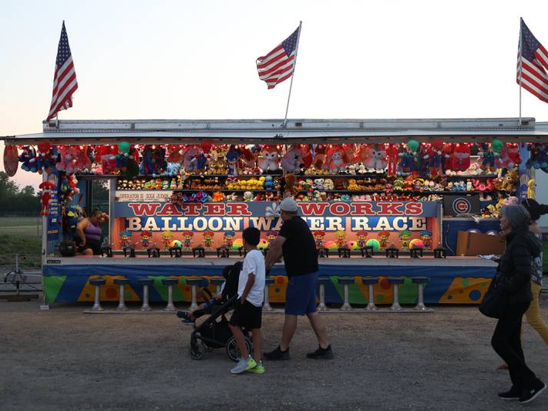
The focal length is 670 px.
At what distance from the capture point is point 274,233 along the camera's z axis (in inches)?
536

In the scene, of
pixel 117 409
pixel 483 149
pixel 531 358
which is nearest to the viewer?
pixel 117 409

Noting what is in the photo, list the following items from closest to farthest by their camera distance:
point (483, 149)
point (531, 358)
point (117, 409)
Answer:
point (117, 409)
point (531, 358)
point (483, 149)

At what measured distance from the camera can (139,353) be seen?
27.4ft

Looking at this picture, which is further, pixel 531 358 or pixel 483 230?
pixel 483 230

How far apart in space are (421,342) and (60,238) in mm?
7465

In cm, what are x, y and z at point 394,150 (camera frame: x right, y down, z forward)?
(223, -101, 1243)

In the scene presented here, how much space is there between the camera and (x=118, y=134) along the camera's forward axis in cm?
1278

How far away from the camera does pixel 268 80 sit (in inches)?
540

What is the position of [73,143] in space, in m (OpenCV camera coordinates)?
(-3.63, -1.12, 12.24)

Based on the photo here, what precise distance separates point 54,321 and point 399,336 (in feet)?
18.0

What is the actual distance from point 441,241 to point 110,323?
684cm

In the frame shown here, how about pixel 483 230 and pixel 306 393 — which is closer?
pixel 306 393

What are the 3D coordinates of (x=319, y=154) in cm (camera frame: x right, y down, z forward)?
(86, -96, 1271)

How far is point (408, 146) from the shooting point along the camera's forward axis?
39.3 ft

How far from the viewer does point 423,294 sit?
12.1m

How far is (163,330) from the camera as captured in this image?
9.96 metres

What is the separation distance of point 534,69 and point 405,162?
3354 millimetres

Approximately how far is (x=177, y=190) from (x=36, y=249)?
614 inches

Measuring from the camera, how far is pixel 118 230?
1418 centimetres

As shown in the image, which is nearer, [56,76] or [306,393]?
[306,393]

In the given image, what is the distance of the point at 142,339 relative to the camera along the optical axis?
926 centimetres

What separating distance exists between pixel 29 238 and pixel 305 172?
22.1 m
